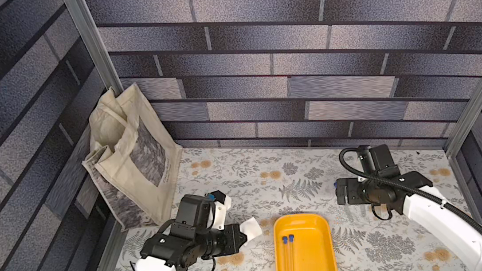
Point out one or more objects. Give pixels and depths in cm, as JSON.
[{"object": "beige canvas tote bag", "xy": [133, 160], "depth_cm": 92.2}]
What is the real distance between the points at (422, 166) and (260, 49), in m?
0.712
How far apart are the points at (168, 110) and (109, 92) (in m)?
0.193
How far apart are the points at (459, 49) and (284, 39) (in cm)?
52.9
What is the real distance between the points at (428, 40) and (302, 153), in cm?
54.8
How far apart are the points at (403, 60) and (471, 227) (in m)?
0.672
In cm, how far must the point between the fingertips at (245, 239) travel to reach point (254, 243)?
18.5
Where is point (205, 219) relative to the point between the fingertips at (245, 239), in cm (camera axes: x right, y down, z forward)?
-6.4, -7.2, -16.2
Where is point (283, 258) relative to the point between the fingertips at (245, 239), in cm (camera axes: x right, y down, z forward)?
9.4, 8.2, 14.2
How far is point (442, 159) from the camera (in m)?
1.211
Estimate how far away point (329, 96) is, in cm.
110.9
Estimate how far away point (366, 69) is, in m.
1.033
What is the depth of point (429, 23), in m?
0.916
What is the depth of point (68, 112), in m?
0.840
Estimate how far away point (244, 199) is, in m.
1.087
